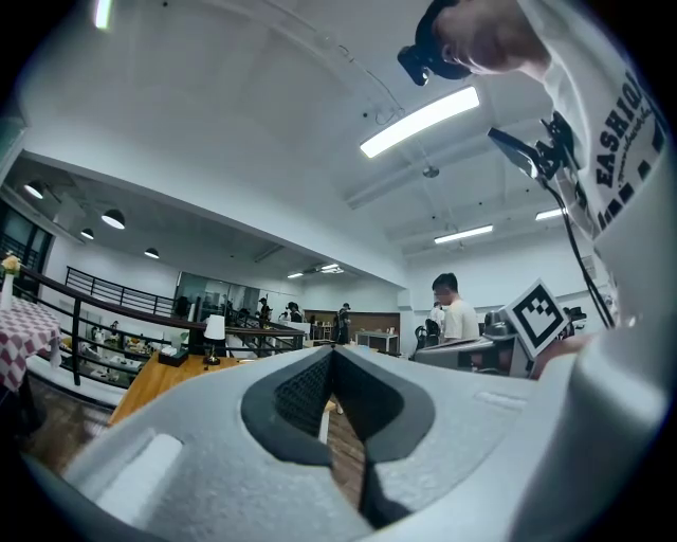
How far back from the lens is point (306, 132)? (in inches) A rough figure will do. It's roughly 77 inches from the lens.
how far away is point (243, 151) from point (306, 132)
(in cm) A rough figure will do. That's roughly 96 centimetres.
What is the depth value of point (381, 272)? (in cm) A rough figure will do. 361 centimetres, roughly.
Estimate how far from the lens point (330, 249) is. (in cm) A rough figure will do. The camera is 258 centimetres from point (330, 249).
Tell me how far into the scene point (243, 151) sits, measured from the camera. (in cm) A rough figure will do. 176 centimetres from the camera.
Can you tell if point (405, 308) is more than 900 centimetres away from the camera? No.
